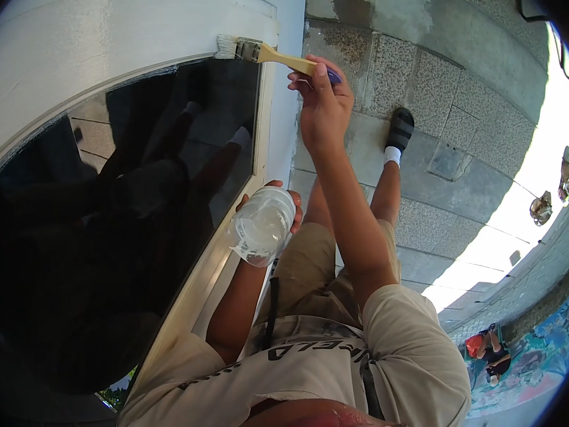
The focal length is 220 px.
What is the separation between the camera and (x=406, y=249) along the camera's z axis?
1.385 m

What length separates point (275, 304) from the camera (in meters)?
0.500

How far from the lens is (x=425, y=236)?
128.6 cm

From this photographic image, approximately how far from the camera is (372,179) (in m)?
1.143

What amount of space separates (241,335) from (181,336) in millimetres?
133

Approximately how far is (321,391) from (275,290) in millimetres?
386

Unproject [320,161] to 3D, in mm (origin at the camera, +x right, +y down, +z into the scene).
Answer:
(53, -77, 314)

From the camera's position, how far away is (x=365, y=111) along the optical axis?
89.8cm

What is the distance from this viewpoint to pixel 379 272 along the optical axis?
1.145 ft

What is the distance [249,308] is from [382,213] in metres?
0.528

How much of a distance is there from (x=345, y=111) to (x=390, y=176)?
0.661m

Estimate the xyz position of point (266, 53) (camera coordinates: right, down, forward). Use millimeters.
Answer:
(-19, -197, 218)

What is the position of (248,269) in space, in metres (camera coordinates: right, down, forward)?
(-0.072, 0.114, 0.428)

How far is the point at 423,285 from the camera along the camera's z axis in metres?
1.647

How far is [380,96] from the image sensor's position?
82.7 cm

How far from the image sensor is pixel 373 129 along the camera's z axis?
0.945 metres
